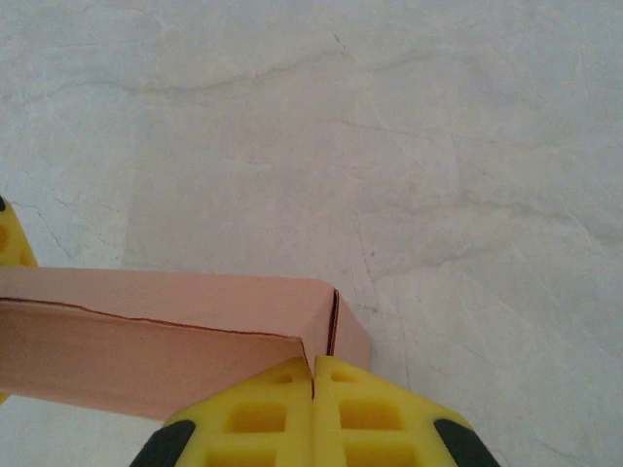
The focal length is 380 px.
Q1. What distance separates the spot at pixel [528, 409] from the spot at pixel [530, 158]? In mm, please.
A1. 133

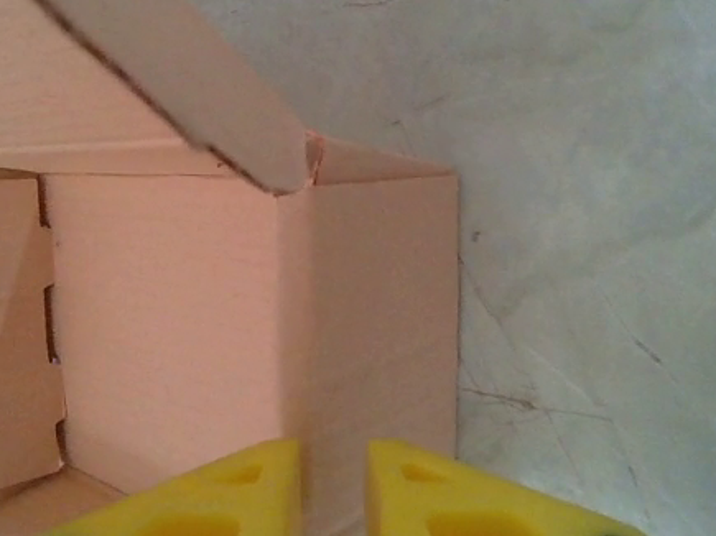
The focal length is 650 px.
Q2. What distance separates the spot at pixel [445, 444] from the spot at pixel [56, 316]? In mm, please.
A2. 136

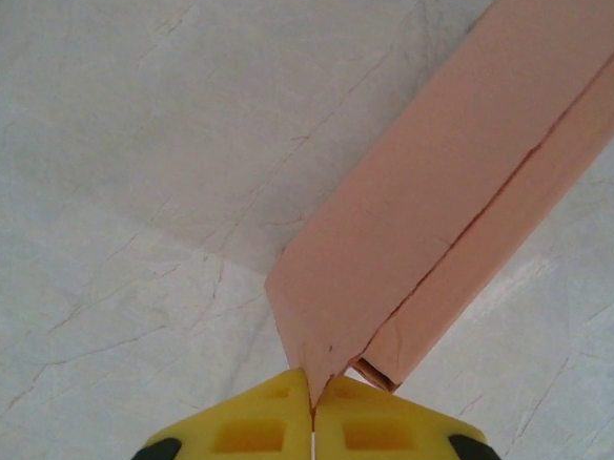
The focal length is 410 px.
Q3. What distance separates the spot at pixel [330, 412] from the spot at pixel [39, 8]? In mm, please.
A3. 220

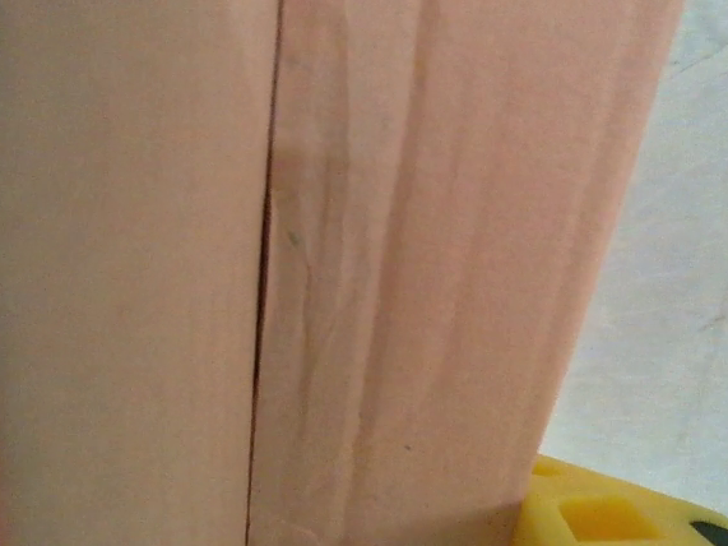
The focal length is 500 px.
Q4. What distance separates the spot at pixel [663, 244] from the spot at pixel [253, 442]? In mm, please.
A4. 155

